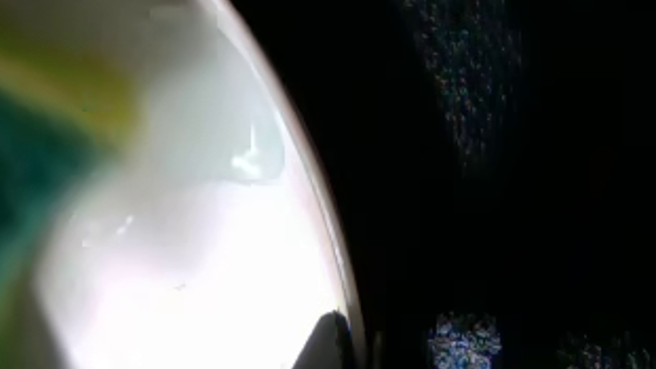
Does the spot at 260,55 fall at a range of less than 49 millimeters from the camera? No
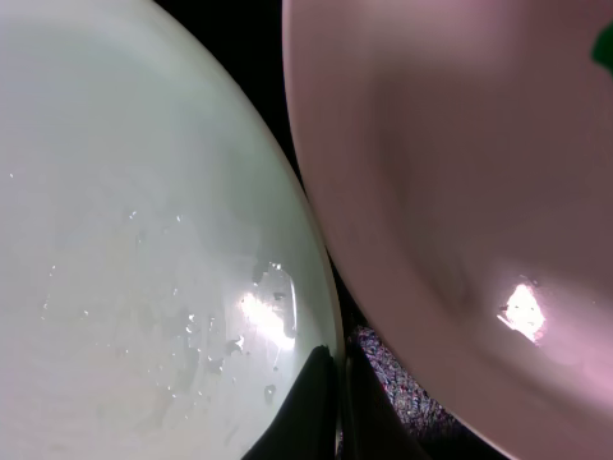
Does the spot at 521,129 fall at a range of less than 100 millimeters from the camera? Yes
